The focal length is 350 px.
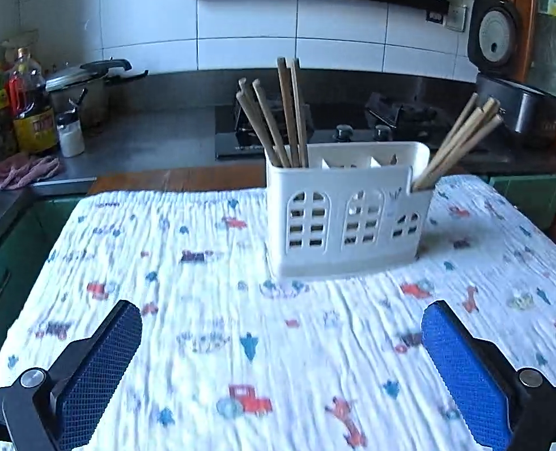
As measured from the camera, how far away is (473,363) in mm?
77

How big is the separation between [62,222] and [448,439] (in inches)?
32.02

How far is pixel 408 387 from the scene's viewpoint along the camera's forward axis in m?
0.281

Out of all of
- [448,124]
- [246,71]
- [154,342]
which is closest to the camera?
[154,342]

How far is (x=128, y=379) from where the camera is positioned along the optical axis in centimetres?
28.2

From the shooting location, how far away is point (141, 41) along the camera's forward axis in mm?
971

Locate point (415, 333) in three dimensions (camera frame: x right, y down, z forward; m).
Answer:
(0.143, 0.114, 0.335)

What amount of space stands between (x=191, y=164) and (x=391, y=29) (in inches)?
35.42

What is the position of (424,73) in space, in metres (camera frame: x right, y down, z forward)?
(0.571, -0.584, 1.181)

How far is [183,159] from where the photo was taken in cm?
73.3

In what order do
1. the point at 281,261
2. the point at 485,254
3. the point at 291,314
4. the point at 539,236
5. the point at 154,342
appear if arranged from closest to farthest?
the point at 154,342 < the point at 291,314 < the point at 281,261 < the point at 485,254 < the point at 539,236

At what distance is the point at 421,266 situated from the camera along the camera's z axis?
16.85 inches

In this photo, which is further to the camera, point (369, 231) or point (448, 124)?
point (448, 124)

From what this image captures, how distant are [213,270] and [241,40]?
2.954 feet

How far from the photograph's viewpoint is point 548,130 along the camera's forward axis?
2.873 ft

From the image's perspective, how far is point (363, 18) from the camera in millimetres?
1035

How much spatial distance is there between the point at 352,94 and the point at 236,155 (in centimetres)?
62.5

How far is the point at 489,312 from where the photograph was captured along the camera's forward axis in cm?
34.8

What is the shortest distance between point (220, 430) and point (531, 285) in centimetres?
42.0

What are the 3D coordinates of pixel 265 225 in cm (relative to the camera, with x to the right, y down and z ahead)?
(-1.8, 0.0, 50.3)

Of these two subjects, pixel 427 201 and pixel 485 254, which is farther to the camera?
pixel 485 254

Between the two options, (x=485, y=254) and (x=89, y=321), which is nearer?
(x=89, y=321)

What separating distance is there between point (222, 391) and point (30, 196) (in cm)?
65.1
